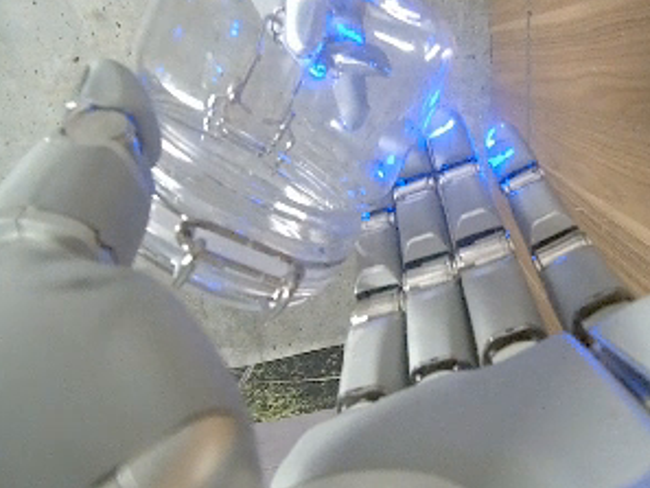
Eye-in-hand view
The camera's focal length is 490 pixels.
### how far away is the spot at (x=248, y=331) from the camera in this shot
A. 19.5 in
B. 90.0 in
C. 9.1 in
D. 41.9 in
D

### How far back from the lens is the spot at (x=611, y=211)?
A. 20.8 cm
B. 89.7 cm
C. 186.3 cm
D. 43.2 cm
D

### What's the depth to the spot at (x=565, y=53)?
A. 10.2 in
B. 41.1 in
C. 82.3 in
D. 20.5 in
D

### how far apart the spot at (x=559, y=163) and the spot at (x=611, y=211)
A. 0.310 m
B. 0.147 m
B

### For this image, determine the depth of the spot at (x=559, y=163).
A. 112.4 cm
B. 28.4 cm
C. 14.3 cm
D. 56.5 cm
D

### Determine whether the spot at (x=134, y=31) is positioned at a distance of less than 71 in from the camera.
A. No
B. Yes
B

